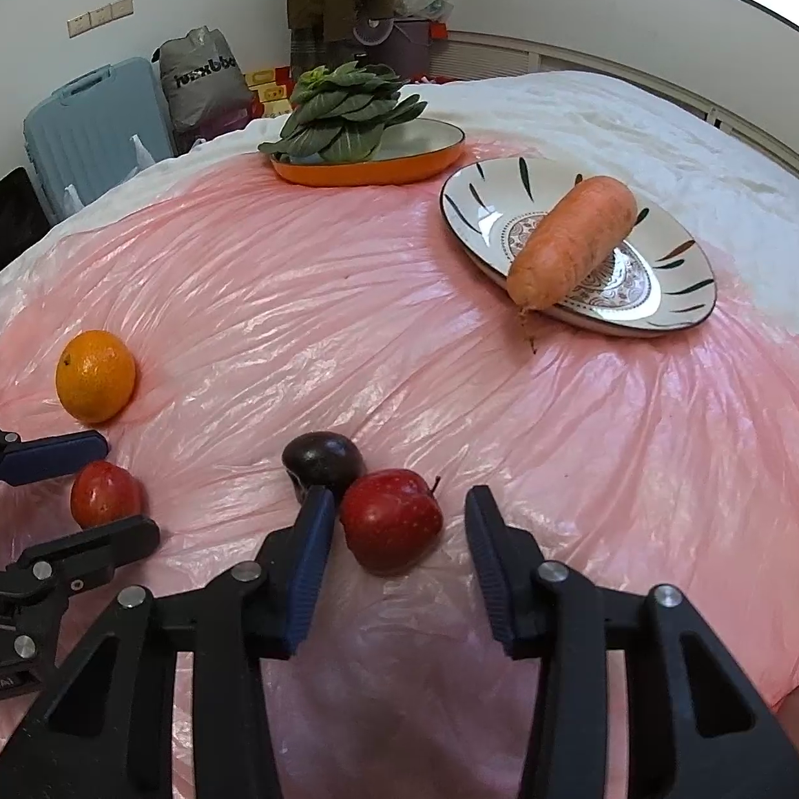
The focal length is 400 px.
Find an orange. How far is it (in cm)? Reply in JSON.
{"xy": [95, 376], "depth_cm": 13.9}
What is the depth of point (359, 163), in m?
0.25
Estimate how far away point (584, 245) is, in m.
0.17
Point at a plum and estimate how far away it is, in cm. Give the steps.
Location: (321, 460)
Opposite edges: (293, 482), (358, 450)
Apparent size = sqrt((358 - 293)^2 + (482 - 450)^2) = 72 px
Real size ≈ 2.3 cm
Depth = focal length * real size / apparent size = 400 * 2.3 / 72 = 12.8 cm
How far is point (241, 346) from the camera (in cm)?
16.8
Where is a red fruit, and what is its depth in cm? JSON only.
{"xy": [107, 494], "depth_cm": 11.3}
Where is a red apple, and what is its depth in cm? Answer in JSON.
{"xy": [393, 518], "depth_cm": 10.5}
